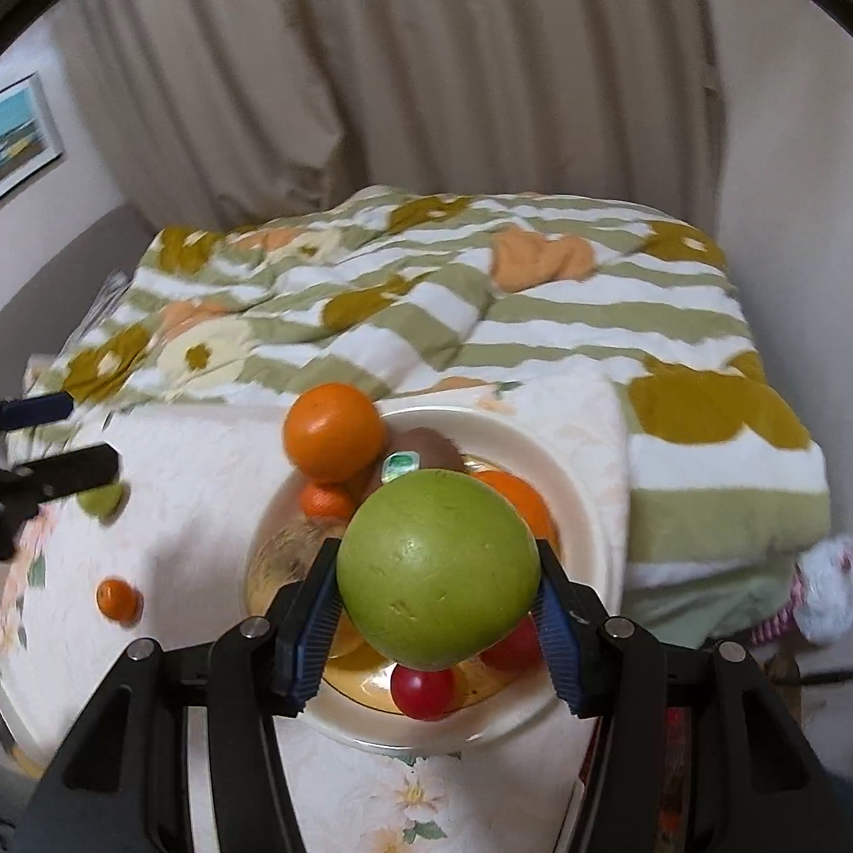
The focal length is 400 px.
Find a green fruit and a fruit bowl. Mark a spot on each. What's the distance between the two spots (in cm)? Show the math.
Green fruit: at (437, 558), depth ≈ 8.6 cm
Fruit bowl: at (485, 436), depth ≈ 24.5 cm
Gap in the image plane ≈ 4.4 cm
Depth gap = 24.5 - 8.6 = 15.9 cm
Total distance = √(gap in the image plane² + depth gap²) = √(4.4² + 15.9²) = 16.5 cm
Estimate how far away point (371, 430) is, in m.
0.213
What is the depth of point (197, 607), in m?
0.235
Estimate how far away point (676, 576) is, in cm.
34.0
